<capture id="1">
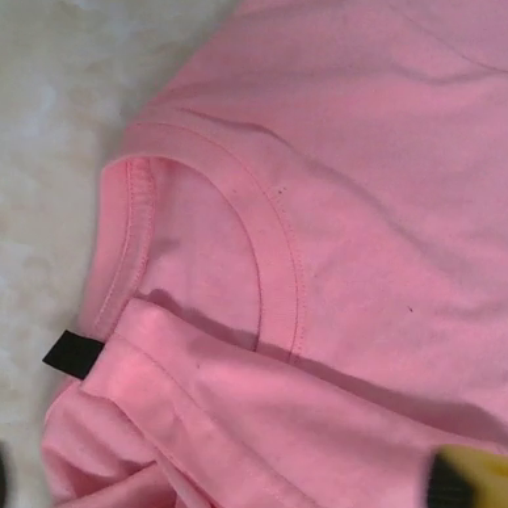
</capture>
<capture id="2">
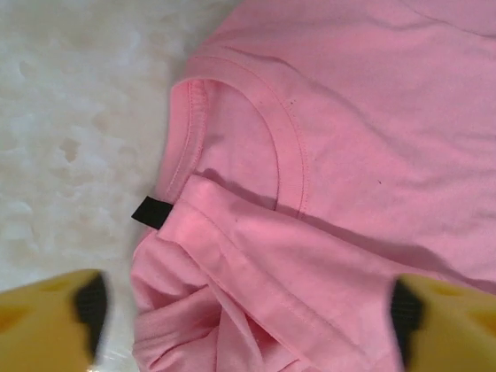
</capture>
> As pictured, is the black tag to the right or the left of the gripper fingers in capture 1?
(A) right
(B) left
B
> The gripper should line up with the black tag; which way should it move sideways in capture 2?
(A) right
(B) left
B
